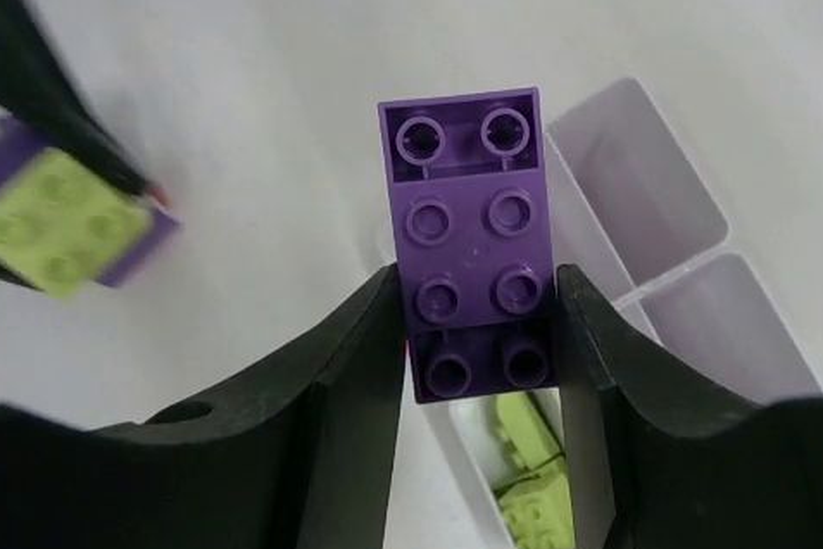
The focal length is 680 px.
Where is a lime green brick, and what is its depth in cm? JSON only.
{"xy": [57, 223], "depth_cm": 18.7}
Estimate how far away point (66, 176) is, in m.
0.186
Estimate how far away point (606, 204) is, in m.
0.429
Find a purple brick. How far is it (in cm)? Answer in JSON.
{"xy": [463, 154], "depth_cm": 14.0}
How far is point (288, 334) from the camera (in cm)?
41.0
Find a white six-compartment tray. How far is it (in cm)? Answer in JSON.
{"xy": [635, 214], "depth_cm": 39.4}
